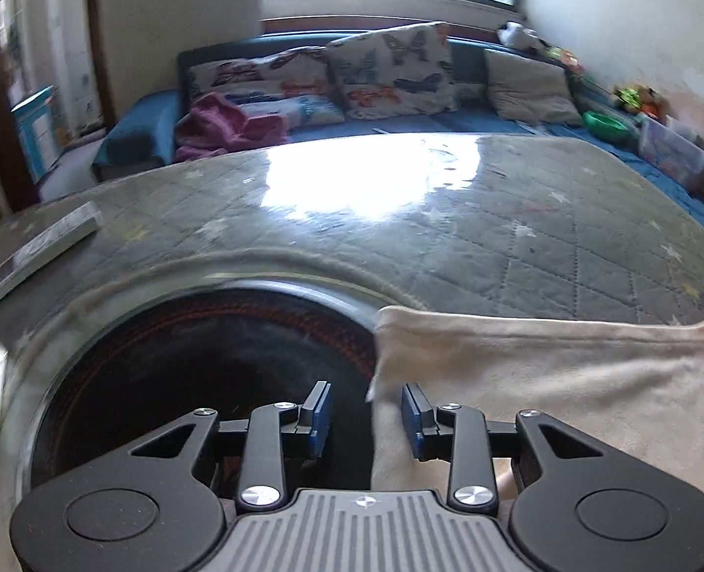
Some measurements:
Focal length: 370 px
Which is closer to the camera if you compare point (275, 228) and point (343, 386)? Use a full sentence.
Between point (343, 386) and point (275, 228), the nearer to the camera turns out to be point (343, 386).
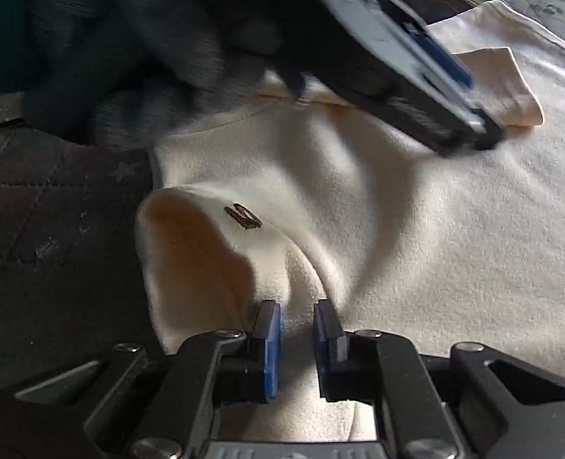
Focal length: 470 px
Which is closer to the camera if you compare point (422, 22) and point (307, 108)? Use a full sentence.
Between point (307, 108) and point (422, 22), the nearer to the camera turns out to be point (422, 22).
